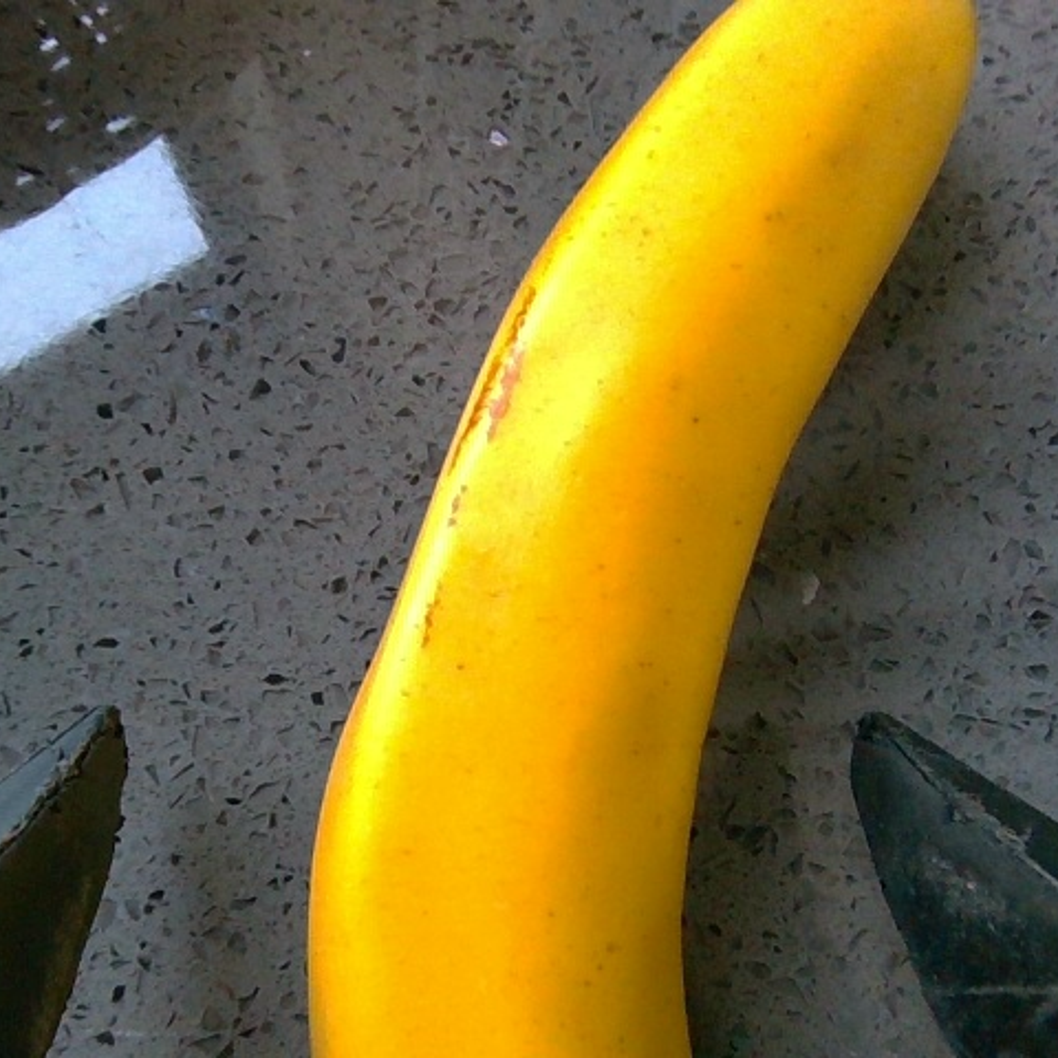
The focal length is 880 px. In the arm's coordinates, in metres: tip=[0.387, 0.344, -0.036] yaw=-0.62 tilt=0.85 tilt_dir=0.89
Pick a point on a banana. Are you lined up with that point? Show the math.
Banana: pixel (560, 660)
Going straight down, the gripper lands at: (485, 736)
Error right in the picture ≈ 0.002 m
Error up in the picture ≈ 0.003 m
Picture right, in the arm's axes = (cos(yaw), sin(yaw)) = (cos(-0.62), sin(-0.62)) = (0.814, -0.581)
Picture up, in the arm's axes = (-sin(yaw), cos(yaw)) = (0.581, 0.814)
Move = error right * picture right + error up * picture up = 0.002 * (0.814, -0.581) + 0.003 * (0.581, 0.814) = (0.003, 0.001) m
New position = tip + move = (0.387, 0.344) + (0.003, 0.001) = (0.390, 0.345) m
Distance to move = sqrt(0.003^2 + 0.001^2) = 0.003 m
Lined up (within 0.02 m)? 0.003 < 0.02, so yes
